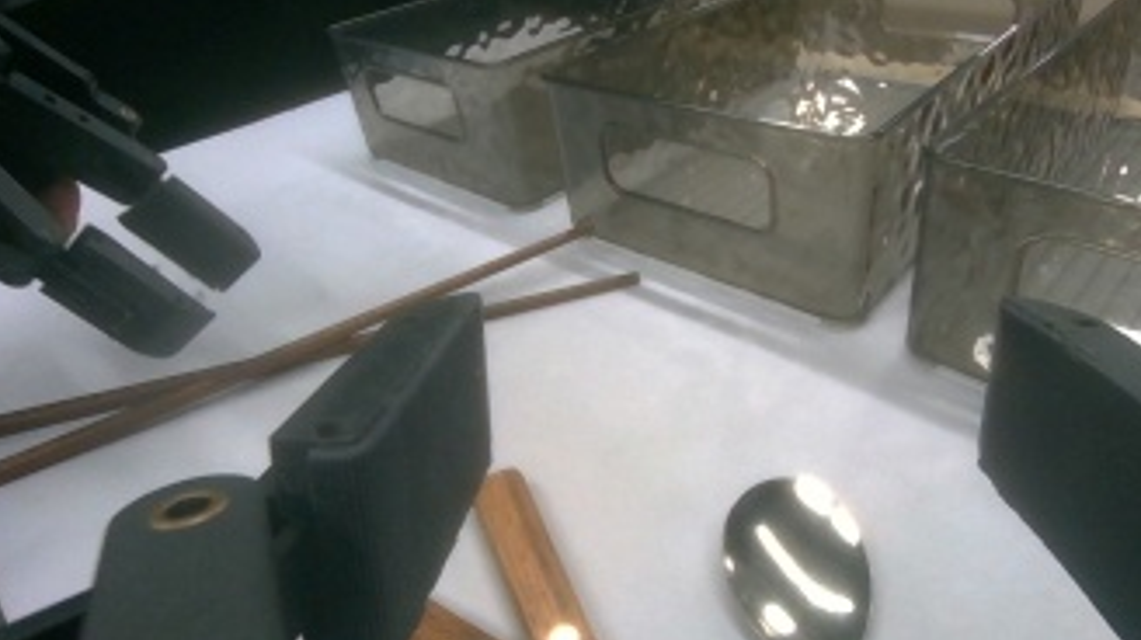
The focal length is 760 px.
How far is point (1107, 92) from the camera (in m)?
0.381
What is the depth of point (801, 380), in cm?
26.4
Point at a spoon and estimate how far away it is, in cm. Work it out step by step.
Pixel: (798, 575)
Edges: (732, 589), (867, 589)
Apparent size = 867 - 732 = 135 px
Physical size ≈ 3.4 cm
Depth = focal length × physical size / apparent size = 760 × 3.4 / 135 = 19.1 cm
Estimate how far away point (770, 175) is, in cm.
26.7
